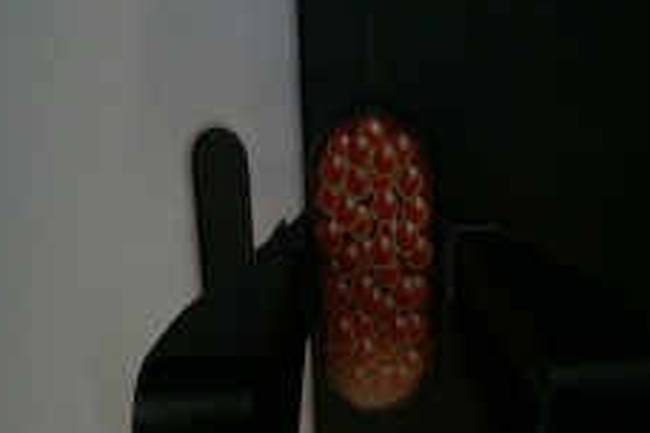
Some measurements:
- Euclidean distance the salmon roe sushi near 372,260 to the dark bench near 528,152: 3.2 in
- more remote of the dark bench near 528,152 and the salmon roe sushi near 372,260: The dark bench
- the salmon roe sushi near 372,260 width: 1.3 in
